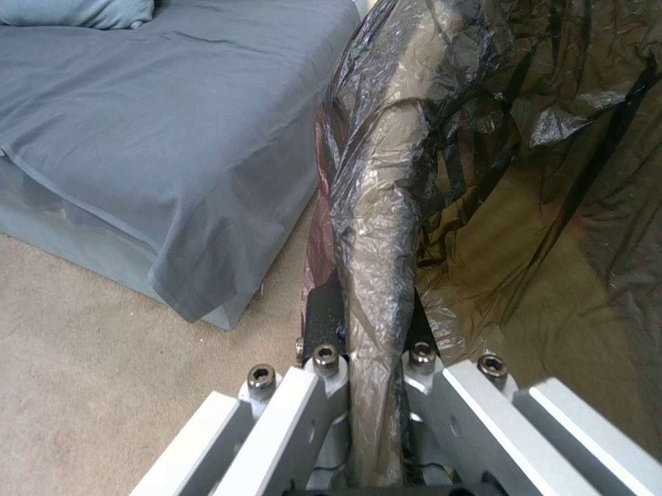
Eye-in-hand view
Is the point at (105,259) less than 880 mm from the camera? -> yes
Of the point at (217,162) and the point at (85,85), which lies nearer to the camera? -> the point at (217,162)
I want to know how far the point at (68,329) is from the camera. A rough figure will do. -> approx. 647 mm
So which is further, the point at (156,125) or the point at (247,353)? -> the point at (247,353)
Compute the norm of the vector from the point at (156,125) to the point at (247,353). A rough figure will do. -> approx. 320 mm
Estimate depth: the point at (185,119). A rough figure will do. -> approx. 528 mm
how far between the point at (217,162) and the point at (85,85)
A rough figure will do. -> approx. 374 mm
